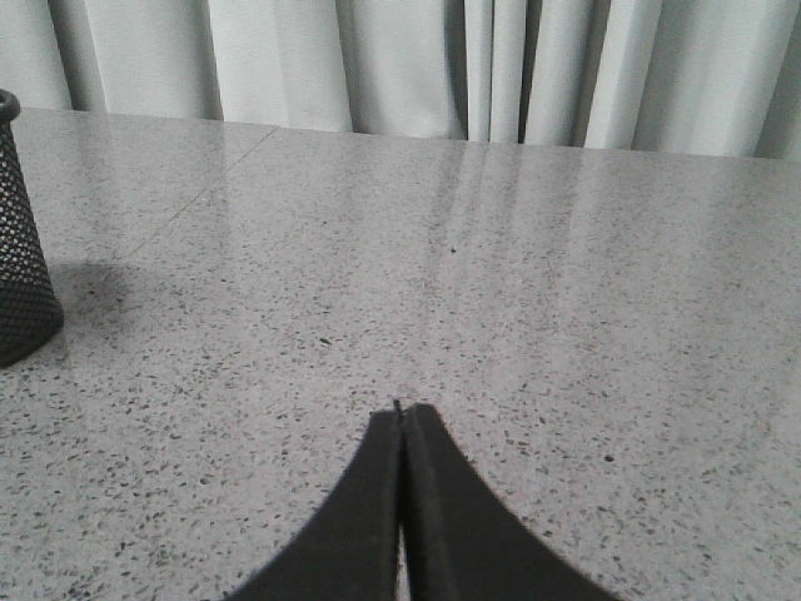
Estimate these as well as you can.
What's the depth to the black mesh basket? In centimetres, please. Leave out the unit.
26.0
